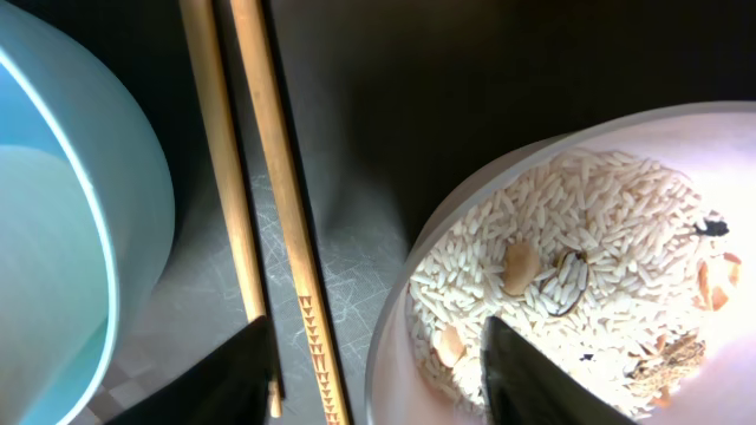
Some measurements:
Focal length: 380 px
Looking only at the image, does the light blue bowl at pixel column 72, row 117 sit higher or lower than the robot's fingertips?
Higher.
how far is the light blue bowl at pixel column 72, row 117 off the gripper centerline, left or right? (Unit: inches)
Left 2.3 inches.
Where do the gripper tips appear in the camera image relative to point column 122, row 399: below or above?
Above.
